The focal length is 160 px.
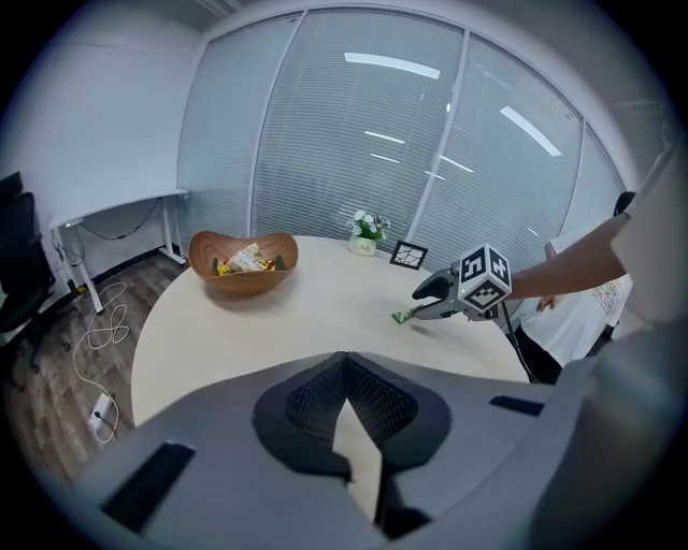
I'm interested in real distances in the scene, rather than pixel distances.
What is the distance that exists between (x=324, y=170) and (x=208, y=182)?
1.037 metres

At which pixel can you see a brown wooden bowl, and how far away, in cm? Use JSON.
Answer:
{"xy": [242, 283], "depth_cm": 23.6}

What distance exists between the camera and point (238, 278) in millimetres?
224

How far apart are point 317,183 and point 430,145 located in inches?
26.48

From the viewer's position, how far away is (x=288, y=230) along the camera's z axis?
1.059m

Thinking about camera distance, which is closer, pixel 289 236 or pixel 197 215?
pixel 289 236

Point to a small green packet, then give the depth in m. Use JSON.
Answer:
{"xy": [402, 315], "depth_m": 0.373}

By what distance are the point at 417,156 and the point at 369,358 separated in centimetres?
100.2

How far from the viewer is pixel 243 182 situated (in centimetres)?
95.7

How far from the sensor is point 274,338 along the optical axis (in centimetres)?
24.4

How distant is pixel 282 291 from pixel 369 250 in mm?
451

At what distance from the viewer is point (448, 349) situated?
12.42 inches

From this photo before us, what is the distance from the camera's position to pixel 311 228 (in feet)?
3.342

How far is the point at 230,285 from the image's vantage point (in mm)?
231

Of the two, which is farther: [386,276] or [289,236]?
[386,276]

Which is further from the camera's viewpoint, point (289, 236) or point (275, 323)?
point (289, 236)

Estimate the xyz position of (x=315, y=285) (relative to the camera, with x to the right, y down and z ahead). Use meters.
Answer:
(-0.073, 0.027, 0.412)

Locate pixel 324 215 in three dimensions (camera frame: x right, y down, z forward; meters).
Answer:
(-0.123, -0.369, 0.965)

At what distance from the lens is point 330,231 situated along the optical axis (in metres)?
0.999
